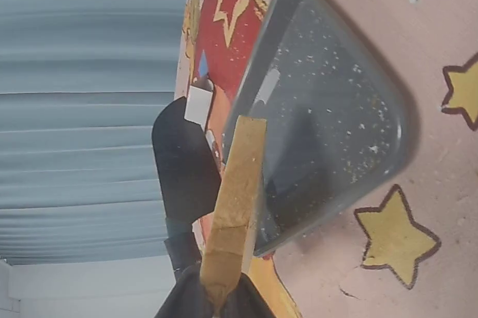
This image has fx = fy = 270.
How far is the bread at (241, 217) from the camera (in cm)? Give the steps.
True size ≈ 1.5 cm
Edges: (214, 210), (256, 221)
Size in pixels = √((256 - 214)² + (221 - 210)²) = 43 px
Distance = focal length · true size / size in pixels = 270 · 1.5 / 43 = 9.4 cm
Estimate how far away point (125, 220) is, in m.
2.370
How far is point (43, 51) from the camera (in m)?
0.915
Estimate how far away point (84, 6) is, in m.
0.845
